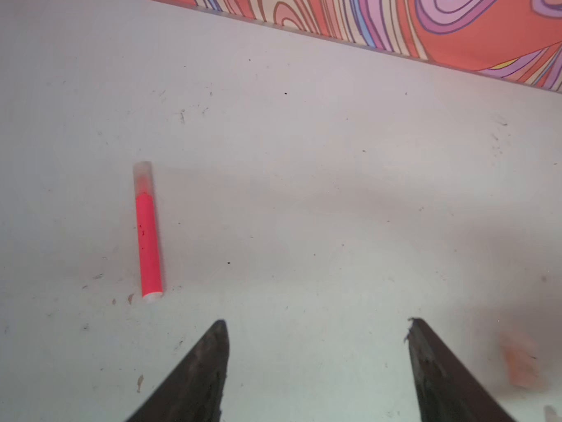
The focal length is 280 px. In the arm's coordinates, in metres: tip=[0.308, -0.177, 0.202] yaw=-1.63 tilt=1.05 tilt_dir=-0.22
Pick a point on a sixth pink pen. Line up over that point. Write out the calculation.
Sixth pink pen: at (146, 232)
Where the gripper would land: (258, 357)
Error right in the image ≈ -0.117 m
Error up in the image ≈ 0.097 m
Image right, in the arm's axes = (cos(yaw), sin(yaw)) = (cos(-1.63), sin(-1.63)) = (-0.059, -0.998)
Image up, in the arm's axes = (-sin(yaw), cos(yaw)) = (0.998, -0.059)
Move = error right · image right + error up · image up = -0.117 · (-0.059, -0.998) + 0.097 · (0.998, -0.059) = (0.104, 0.111) m
Target = tip + move = (0.308, -0.177) + (0.104, 0.111) = (0.412, -0.066) m
Length of the move = √(0.104² + 0.111²) = 0.152 m
Lined up to begin with (within 0.02 m)? 0.152 ≥ 0.02, so no
